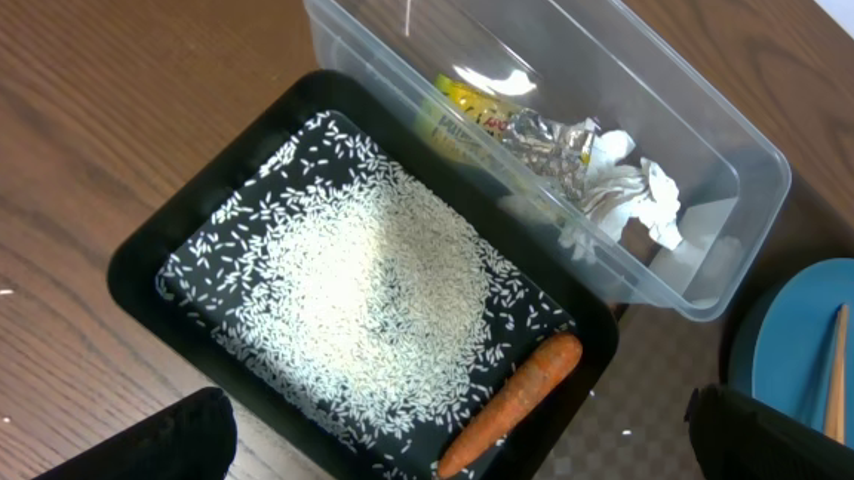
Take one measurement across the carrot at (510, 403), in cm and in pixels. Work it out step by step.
True size ≈ 12.8 cm
Edge pixels: (438, 476), (576, 338)
Size in pixels = √((576 − 438)² + (476 − 338)²) = 195 px
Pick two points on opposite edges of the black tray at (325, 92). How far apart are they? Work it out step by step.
True size ≈ 27.6 cm
Edge pixels: (209, 164), (554, 440)
Size in pixels = √((554 − 209)² + (440 − 164)²) = 442 px
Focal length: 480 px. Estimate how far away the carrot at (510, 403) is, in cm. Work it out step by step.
Distance = focal length × true size / size in pixels = 480 × 12.8 / 195 = 31.5 cm
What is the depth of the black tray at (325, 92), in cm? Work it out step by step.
Distance = focal length × true size / size in pixels = 480 × 27.6 / 442 = 30.0 cm
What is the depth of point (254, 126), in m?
0.293
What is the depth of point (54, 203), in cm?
28.8
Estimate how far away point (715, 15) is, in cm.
44.4
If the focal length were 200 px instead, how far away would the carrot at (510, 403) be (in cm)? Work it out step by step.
Distance = focal length × true size / size in pixels = 200 × 12.8 / 195 = 13.1 cm
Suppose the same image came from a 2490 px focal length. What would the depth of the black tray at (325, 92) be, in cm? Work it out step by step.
Distance = focal length × true size / size in pixels = 2490 × 27.6 / 442 = 155.5 cm
